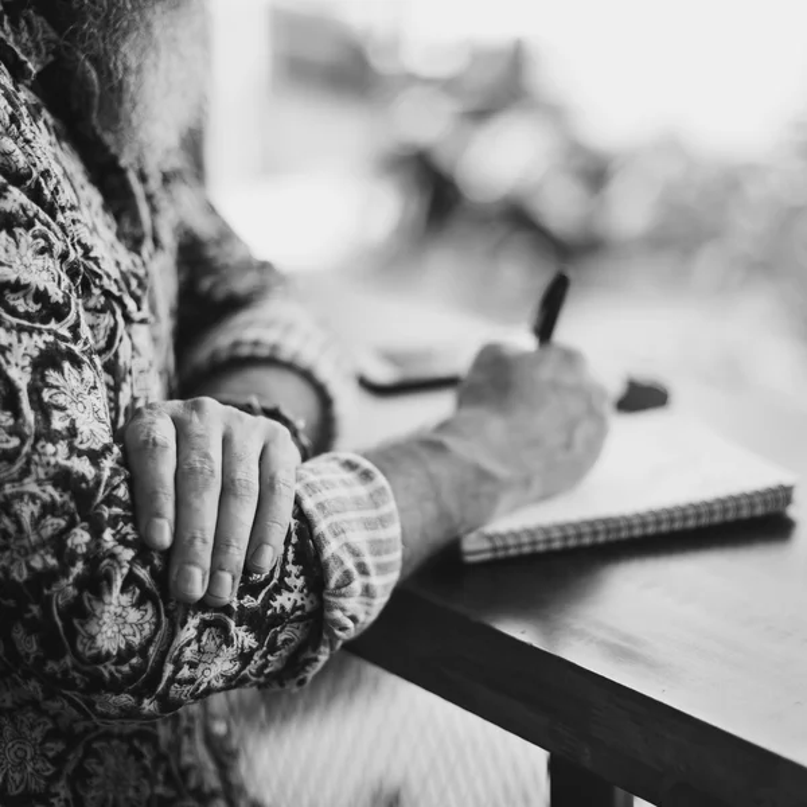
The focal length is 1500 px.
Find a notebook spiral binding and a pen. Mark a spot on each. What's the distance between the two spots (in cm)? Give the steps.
Notebook spiral binding: at (627, 525), depth ≈ 85.7 cm
Pen: at (550, 307), depth ≈ 93.8 cm
Difference in the image plane ≈ 13.5 cm
Depth difference = 93.8 - 85.7 = 8.1 cm
Straight-line distance = √(difference in the image plane² + depth difference²) = √(13.5² + 8.1²) = 15.7 cm
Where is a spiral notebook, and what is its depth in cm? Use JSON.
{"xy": [643, 491], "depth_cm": 88.8}
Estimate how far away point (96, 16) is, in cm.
78.2
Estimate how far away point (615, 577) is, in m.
0.82
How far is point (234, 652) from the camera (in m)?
0.73
